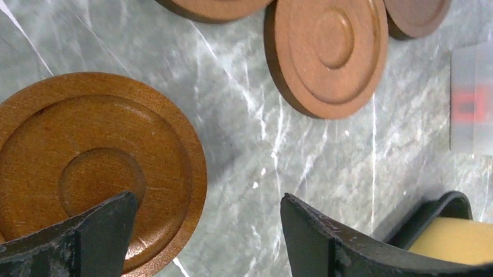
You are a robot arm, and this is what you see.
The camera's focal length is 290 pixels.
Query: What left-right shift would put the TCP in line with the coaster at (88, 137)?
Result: 0.054 m left
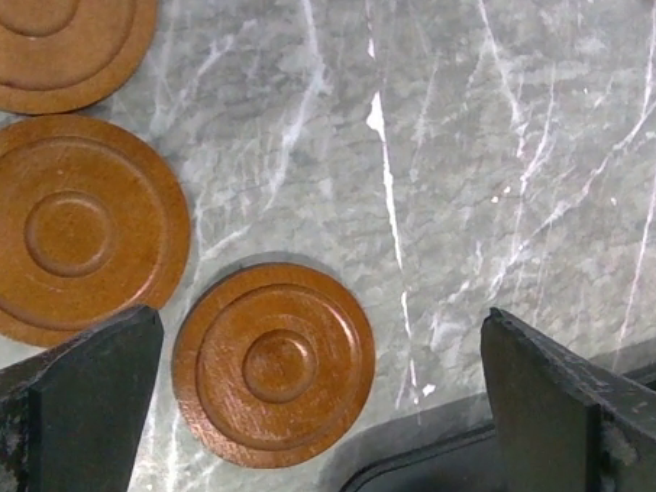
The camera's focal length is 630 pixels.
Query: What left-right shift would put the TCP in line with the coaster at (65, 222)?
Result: 0.125 m left
